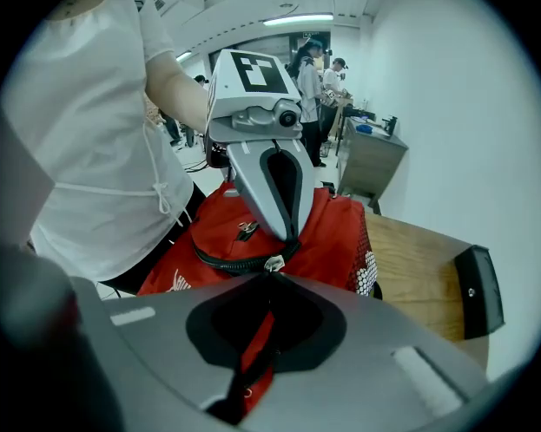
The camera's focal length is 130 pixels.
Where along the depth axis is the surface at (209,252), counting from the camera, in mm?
168 mm from the camera.
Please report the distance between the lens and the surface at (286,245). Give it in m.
The surface at (286,245) sits about 0.120 m away.
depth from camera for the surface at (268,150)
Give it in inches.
Maybe 4.7 in.
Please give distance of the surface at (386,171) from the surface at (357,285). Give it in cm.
134.4 cm
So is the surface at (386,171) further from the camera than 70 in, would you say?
No
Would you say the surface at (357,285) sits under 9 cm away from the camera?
No
